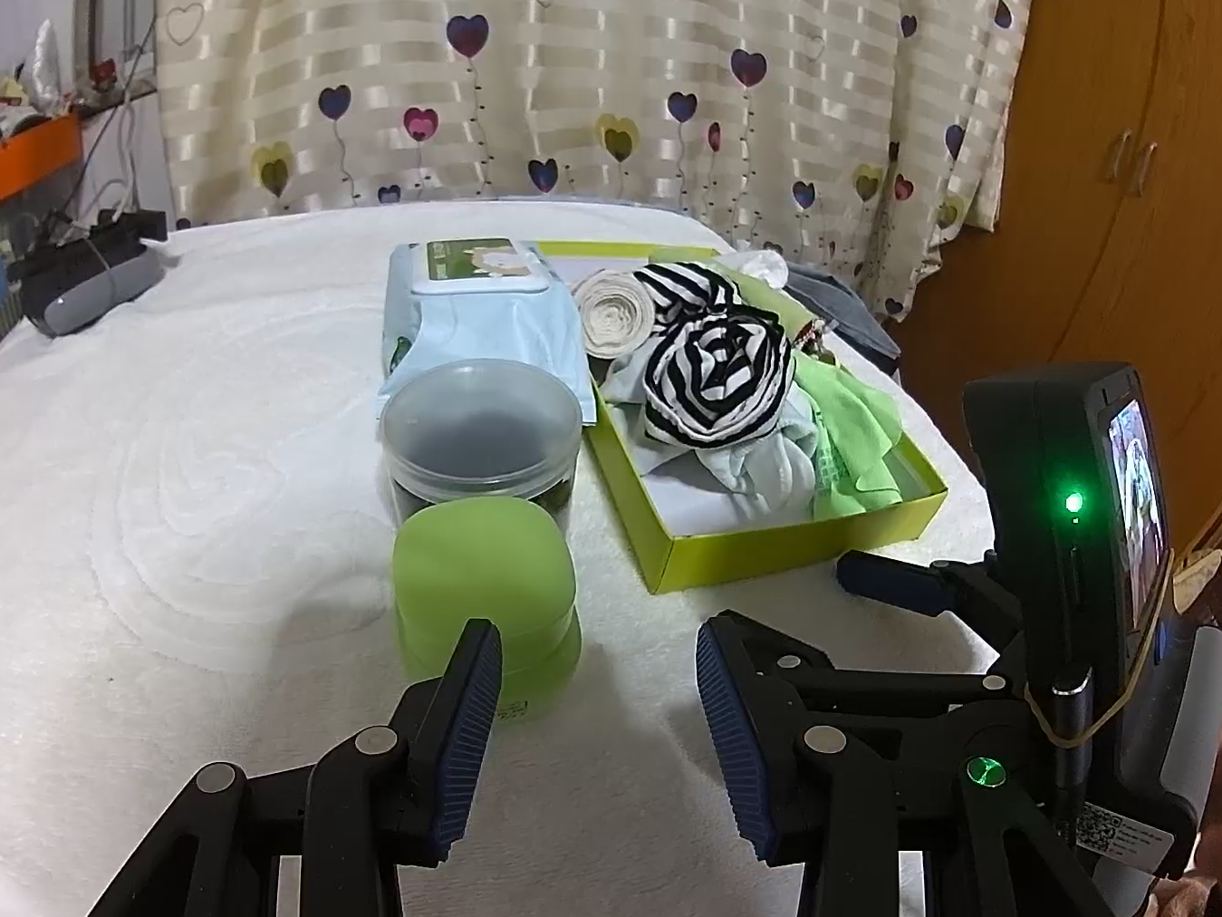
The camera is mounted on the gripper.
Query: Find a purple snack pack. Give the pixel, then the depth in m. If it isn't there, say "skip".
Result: skip
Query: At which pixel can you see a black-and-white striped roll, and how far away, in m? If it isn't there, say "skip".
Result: 717,363, 0.219 m
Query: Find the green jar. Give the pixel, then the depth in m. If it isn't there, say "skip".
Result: 483,591, 0.136 m
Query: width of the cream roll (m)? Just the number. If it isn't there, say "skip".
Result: 0.036
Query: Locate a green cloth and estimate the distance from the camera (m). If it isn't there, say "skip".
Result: 854,436, 0.247 m
